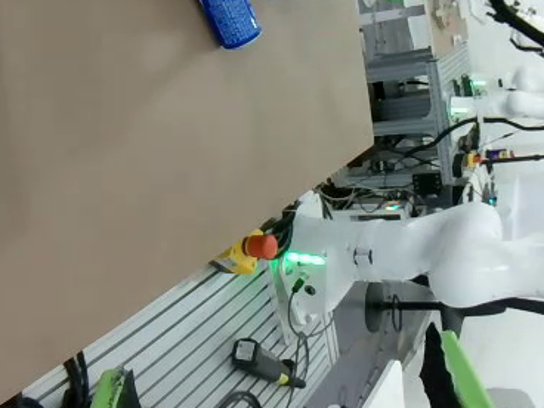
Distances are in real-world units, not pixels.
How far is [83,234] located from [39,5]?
0.742 feet

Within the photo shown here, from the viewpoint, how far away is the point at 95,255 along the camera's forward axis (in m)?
0.519

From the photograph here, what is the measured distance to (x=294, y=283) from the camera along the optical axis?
1036 mm

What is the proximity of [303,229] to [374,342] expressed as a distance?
2.544 meters

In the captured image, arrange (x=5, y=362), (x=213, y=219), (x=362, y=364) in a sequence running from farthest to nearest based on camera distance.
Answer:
(x=362, y=364) → (x=213, y=219) → (x=5, y=362)

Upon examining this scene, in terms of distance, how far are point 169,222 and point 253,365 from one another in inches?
15.79

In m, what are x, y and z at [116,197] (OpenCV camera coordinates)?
(-0.164, -0.006, 0.550)

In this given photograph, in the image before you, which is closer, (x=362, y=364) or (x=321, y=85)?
(x=321, y=85)

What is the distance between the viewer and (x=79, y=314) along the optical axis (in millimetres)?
490

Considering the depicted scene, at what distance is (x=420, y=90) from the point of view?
8.151ft

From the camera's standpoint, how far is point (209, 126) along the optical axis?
0.723 metres

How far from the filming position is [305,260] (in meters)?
1.025

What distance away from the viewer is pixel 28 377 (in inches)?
16.85

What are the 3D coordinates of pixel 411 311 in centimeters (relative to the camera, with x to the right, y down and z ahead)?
(94.6, 73.1, 350.7)

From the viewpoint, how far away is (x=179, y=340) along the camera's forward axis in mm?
829

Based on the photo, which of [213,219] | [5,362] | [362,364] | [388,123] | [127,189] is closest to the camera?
[5,362]

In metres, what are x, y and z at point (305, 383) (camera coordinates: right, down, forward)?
(0.070, 0.365, 1.047)

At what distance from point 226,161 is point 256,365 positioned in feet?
1.250

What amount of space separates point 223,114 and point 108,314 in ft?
1.144

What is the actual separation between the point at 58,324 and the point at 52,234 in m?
0.085

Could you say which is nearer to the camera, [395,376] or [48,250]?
[48,250]

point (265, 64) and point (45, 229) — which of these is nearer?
point (45, 229)

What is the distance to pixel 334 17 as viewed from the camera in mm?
1078
